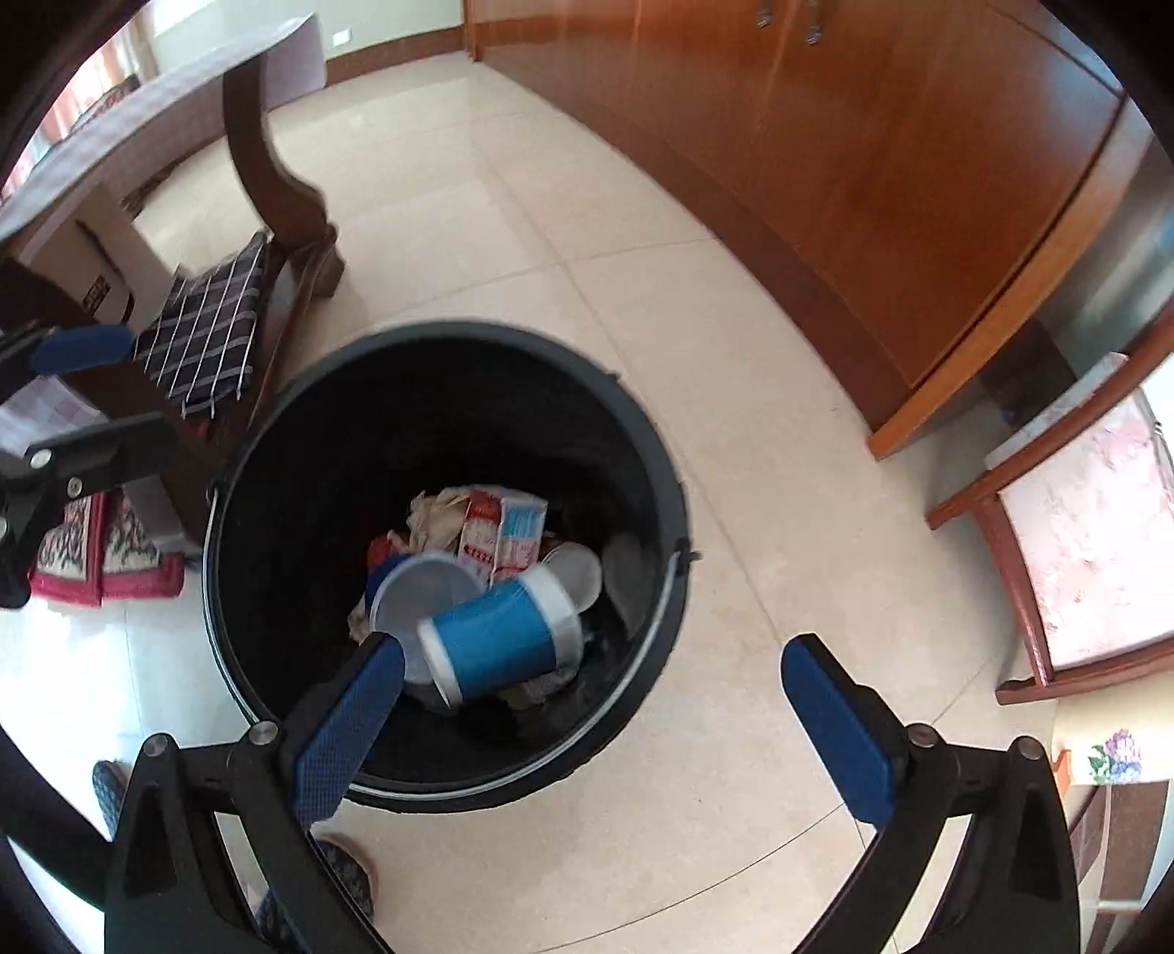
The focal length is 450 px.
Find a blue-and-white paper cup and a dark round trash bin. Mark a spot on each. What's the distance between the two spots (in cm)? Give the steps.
Blue-and-white paper cup: at (515, 634), depth ≈ 24.4 cm
Dark round trash bin: at (434, 405), depth ≈ 27.1 cm
Difference in the image plane ≈ 14.8 cm
Depth difference = 27.1 - 24.4 = 2.7 cm
Straight-line distance = √(difference in the image plane² + depth difference²) = √(14.8² + 2.7²) = 15.0 cm
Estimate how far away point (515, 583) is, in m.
0.26
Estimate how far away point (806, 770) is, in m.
0.36
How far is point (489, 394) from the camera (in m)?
0.26
